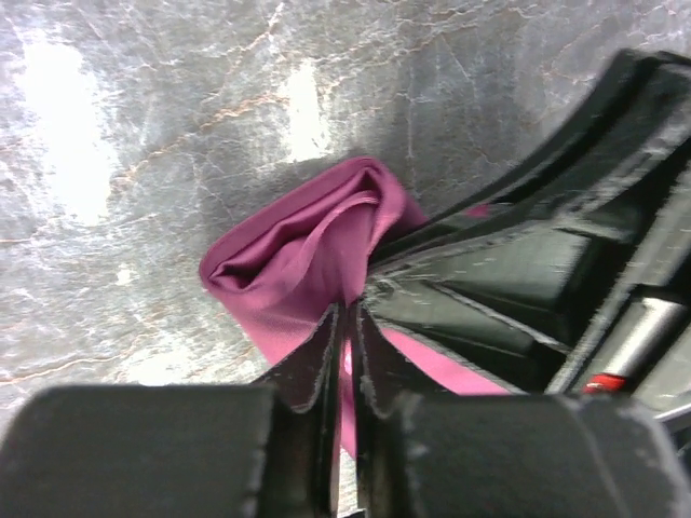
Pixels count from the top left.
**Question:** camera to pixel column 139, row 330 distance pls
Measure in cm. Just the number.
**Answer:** 15.8

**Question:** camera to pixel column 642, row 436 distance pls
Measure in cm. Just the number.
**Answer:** 3.2

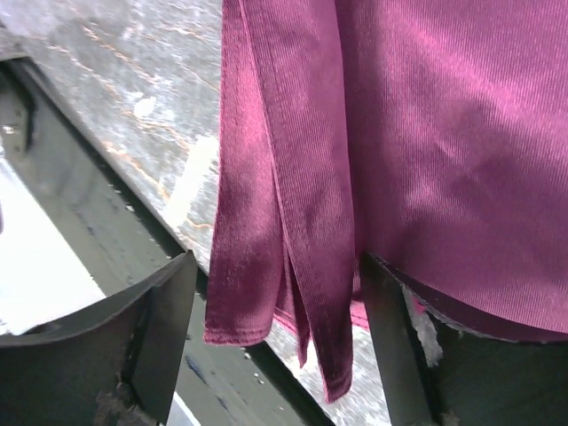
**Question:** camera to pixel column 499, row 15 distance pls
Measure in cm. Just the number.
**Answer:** 10.2

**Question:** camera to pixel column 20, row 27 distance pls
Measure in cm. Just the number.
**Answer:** 26.7

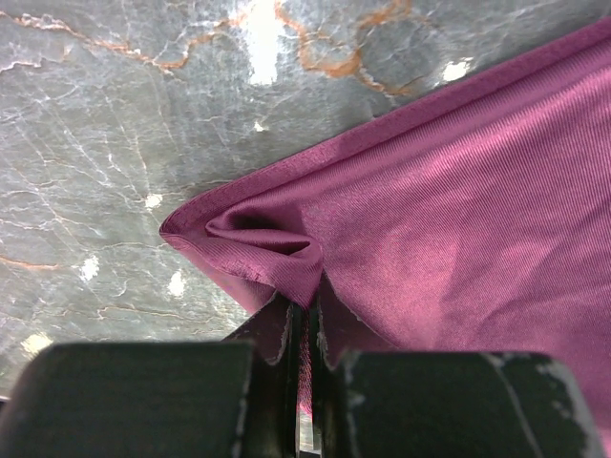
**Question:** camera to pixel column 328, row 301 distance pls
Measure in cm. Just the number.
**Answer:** 11.0

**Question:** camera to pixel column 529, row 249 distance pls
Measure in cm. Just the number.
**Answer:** 12.8

